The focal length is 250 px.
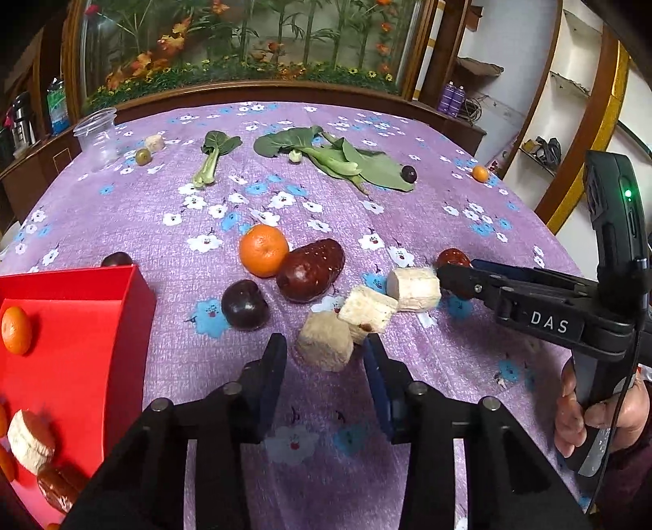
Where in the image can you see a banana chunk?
[28,440]

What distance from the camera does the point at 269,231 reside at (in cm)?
15.3

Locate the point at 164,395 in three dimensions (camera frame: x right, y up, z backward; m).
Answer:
(-0.087, -0.065, -0.103)

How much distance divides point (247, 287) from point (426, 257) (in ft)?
0.50

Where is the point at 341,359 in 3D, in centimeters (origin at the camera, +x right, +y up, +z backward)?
(0.8, -4.1, -11.6)

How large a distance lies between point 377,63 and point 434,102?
439 millimetres

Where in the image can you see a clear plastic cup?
(98, 137)

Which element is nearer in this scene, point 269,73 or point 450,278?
point 450,278

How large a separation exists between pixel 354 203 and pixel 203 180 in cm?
15.7

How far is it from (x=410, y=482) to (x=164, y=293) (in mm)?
168

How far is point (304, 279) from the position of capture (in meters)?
0.14

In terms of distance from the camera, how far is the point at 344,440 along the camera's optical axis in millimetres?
106

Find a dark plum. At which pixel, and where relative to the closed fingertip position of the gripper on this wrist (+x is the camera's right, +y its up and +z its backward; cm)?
[244, 304], offset (-4.3, 1.9, 0.1)

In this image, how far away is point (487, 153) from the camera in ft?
4.20

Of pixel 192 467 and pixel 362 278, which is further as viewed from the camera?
pixel 362 278

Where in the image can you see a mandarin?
[263,250]

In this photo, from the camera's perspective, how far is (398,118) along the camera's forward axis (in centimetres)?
54.4

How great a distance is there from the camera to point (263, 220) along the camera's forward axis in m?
0.20

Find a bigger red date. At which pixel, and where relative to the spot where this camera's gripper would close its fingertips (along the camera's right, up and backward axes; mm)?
(310, 269), offset (-8, 38, -11)

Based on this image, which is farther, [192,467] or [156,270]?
[156,270]

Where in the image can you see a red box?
(80, 327)

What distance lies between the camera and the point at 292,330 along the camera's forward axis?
0.469ft

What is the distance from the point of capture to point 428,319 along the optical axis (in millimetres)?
163
